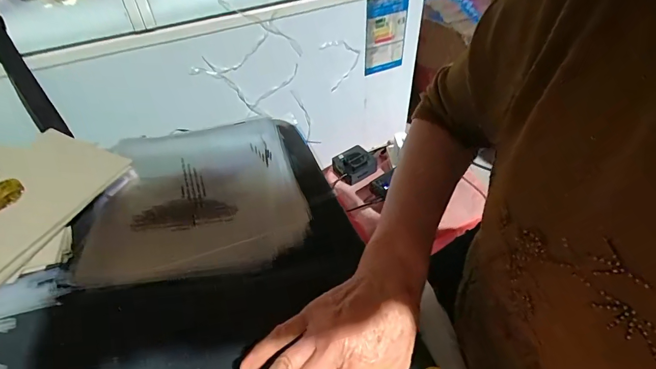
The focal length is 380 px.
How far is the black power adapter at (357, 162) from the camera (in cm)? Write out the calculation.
Edge pixels: (336, 174), (372, 154)
Real size ≈ 9.1 cm
Size in the image = √((372 − 336)² + (174 − 154)²) = 41 px
Distance from the camera = focal length × real size ÷ size in the image = 380 × 9.1 ÷ 41 = 84.3 cm
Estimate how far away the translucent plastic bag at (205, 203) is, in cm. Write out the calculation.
Edge pixels: (75, 258), (309, 222)
Real size ≈ 28.1 cm
Size in the image = √((309 − 75)² + (258 − 222)²) = 237 px
Distance from the camera = focal length × real size ÷ size in the image = 380 × 28.1 ÷ 237 = 45.1 cm
